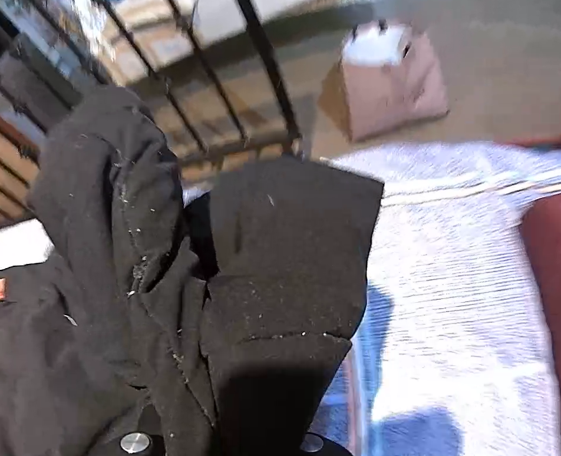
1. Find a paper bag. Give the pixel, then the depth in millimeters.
<390, 80>, 797 mm
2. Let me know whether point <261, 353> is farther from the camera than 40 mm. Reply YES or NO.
YES
